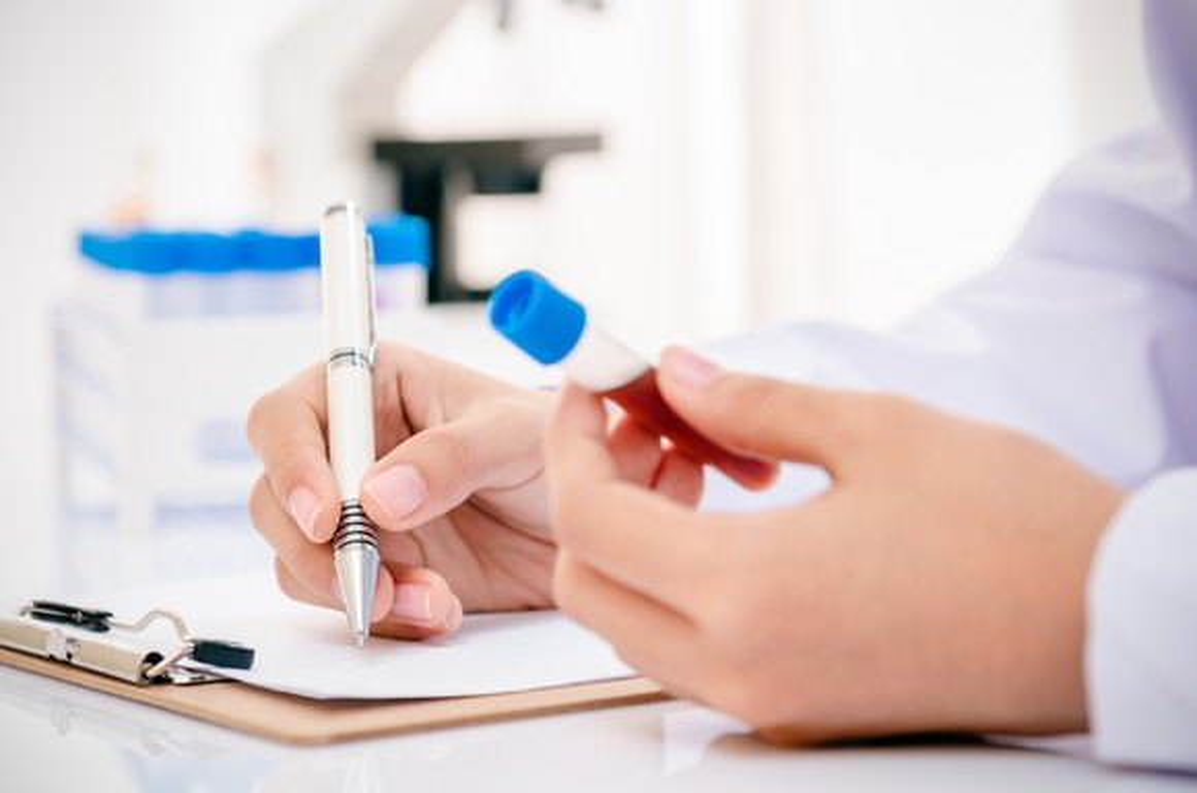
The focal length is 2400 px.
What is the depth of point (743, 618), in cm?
48.8
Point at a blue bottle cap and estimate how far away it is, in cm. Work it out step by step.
Location: (537, 316)
Edges: (498, 286), (574, 343)
Size in pixels = sqrt((574 - 498)**2 + (343 - 286)**2) = 95 px
Physical size ~ 2.0 cm
Depth = focal length * physical size / size in pixels = 2400 * 2.0 / 95 = 50.5 cm
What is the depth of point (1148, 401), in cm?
75.9
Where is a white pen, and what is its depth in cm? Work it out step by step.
Location: (349, 403)
Edges: (345, 201), (358, 643)
Size in pixels = sqrt((358 - 345)**2 + (643 - 201)**2) = 442 px
Physical size ~ 12.0 cm
Depth = focal length * physical size / size in pixels = 2400 * 12.0 / 442 = 65.2 cm
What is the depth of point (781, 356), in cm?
76.3
